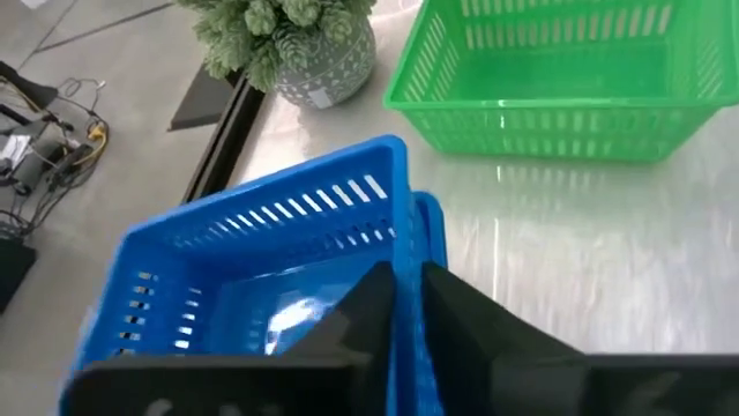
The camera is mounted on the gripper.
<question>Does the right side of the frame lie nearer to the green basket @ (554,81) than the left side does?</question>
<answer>yes</answer>
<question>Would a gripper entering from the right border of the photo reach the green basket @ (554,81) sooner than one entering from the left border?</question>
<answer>yes</answer>
